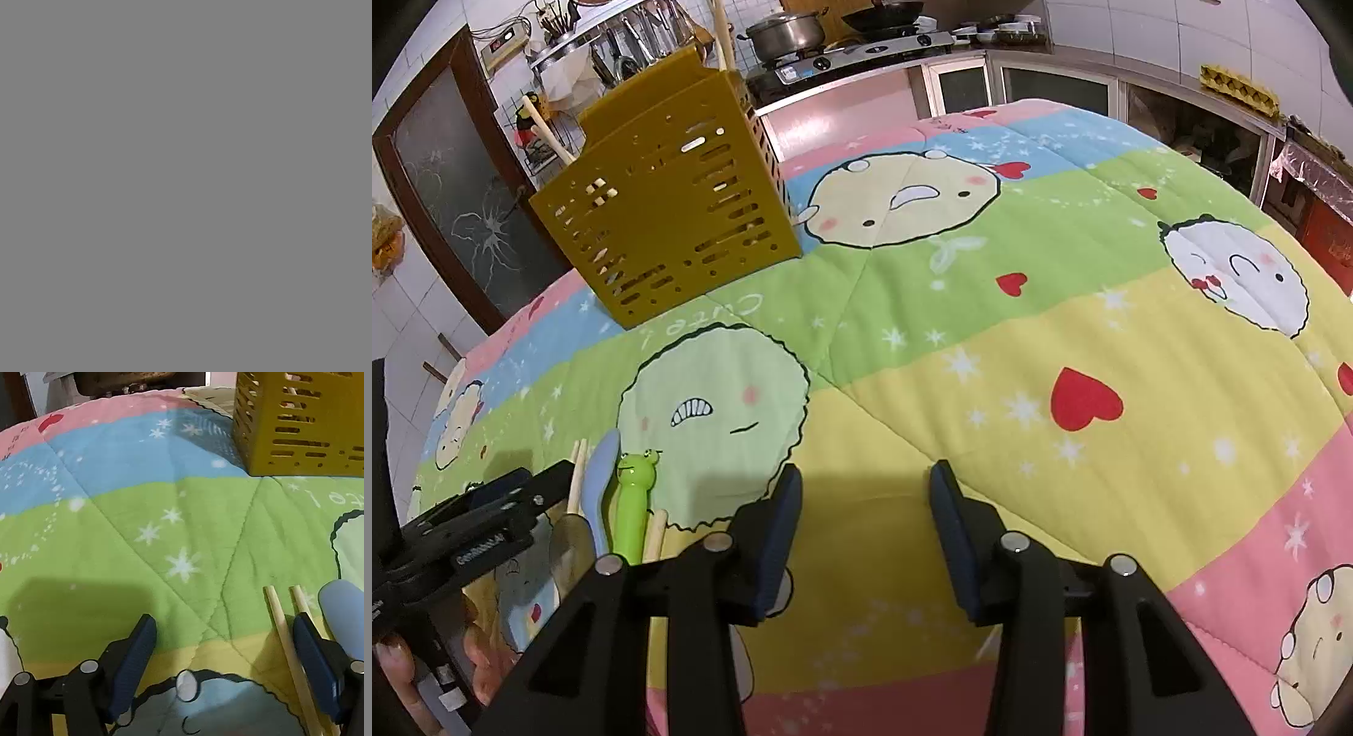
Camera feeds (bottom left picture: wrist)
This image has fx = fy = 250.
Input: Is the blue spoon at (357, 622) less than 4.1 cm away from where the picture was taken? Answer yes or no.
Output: No
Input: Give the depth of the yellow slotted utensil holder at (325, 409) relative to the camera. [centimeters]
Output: 13.1 cm
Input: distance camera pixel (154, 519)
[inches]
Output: 6.2 in
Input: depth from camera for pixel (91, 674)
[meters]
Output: 0.070 m
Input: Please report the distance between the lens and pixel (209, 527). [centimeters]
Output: 15.0 cm
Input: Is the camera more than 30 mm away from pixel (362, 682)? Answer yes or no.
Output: Yes
